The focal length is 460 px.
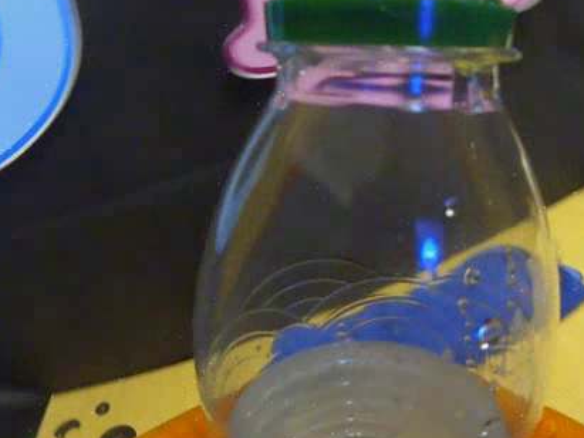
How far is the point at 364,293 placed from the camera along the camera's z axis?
6.9 centimetres

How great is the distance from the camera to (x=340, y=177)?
2.70 inches

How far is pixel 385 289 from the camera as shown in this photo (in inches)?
2.70

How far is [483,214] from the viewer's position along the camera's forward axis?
66 mm

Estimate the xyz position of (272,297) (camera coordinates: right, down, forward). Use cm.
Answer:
(-0.3, 1.5, 7.3)

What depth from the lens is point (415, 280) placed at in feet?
0.22

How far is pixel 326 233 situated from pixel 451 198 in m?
0.02

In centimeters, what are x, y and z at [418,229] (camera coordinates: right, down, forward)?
(1.9, 0.2, 6.7)

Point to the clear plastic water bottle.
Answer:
(374, 255)

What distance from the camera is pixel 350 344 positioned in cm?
7.0

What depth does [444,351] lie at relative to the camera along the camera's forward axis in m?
0.07

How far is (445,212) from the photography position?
6.6cm
